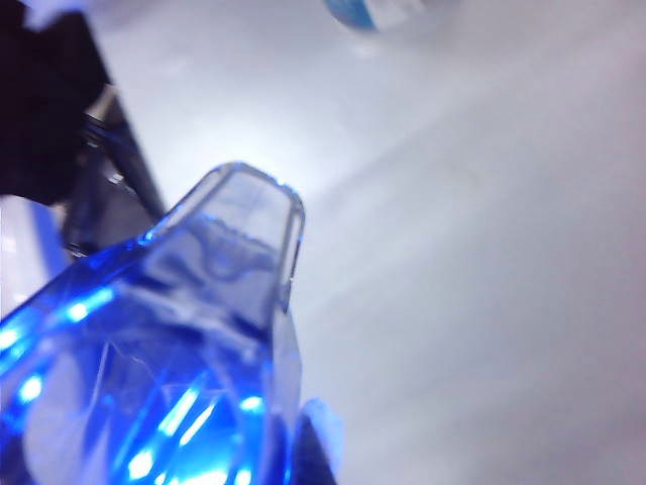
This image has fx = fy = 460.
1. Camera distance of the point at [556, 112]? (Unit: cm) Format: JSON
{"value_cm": 20.8}
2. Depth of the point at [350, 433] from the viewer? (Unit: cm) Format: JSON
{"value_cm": 21.0}
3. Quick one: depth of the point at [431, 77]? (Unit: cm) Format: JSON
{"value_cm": 23.6}
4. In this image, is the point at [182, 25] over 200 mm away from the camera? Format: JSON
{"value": true}
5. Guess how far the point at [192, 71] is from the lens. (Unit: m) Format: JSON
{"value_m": 0.304}
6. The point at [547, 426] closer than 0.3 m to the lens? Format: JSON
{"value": true}
